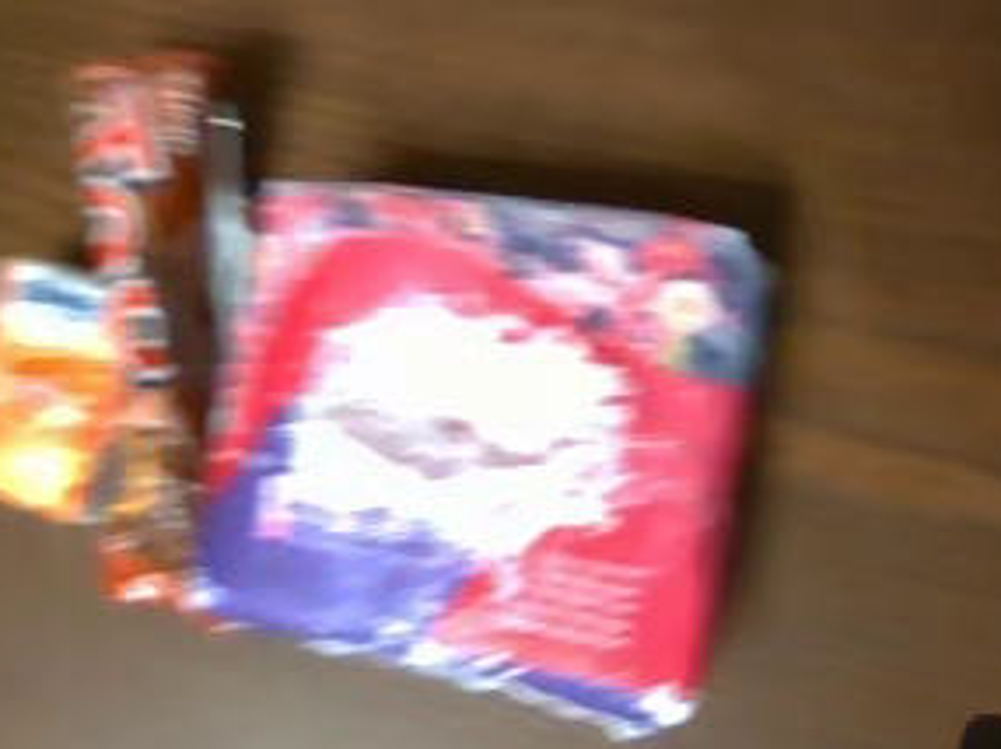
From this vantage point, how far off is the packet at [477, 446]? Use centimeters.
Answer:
27.3 centimeters
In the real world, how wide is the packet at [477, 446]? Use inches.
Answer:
5.1 inches
